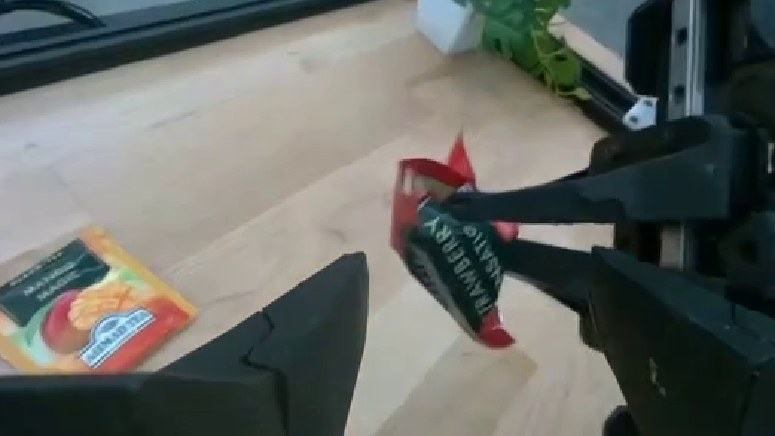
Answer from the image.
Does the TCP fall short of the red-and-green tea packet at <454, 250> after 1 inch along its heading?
no
